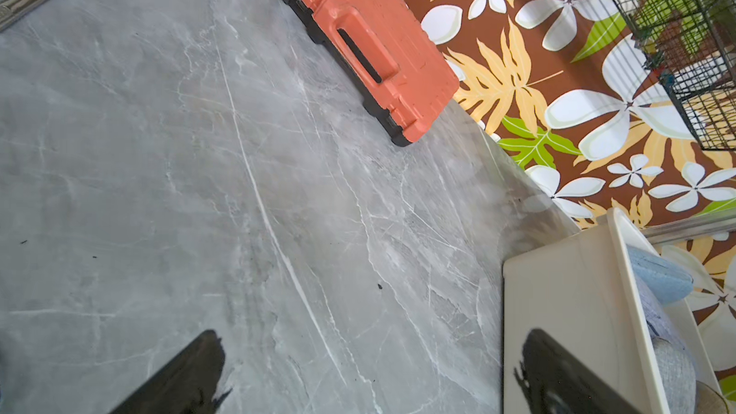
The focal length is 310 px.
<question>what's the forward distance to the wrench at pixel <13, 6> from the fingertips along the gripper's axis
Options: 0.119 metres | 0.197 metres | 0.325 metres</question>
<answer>0.197 metres</answer>
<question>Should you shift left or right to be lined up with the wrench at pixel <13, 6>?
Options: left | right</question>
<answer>left</answer>
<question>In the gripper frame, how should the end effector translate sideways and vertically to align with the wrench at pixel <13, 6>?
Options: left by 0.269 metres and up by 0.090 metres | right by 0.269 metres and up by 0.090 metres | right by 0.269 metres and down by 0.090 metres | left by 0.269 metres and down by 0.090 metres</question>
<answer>left by 0.269 metres and up by 0.090 metres</answer>
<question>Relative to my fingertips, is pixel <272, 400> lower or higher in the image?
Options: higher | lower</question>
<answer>lower</answer>
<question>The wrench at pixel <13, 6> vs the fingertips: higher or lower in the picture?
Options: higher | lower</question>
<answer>higher</answer>
